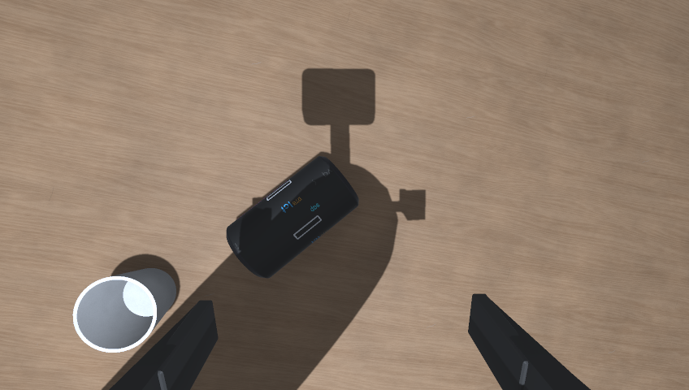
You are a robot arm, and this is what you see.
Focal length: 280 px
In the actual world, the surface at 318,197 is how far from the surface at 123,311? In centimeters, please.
23.4 centimetres
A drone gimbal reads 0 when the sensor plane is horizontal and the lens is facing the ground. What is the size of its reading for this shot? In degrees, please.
8°
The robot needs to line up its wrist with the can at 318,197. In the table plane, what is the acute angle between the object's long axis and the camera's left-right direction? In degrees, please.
38°
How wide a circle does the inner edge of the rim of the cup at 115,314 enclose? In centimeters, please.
6.1 centimetres
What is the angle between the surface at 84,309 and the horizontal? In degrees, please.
83°
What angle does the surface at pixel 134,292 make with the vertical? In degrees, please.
90°
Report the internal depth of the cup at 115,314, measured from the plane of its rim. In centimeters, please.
5.1 centimetres
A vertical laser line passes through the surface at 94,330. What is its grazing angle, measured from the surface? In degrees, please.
7°
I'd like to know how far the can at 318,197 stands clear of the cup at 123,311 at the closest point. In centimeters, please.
7.8 centimetres
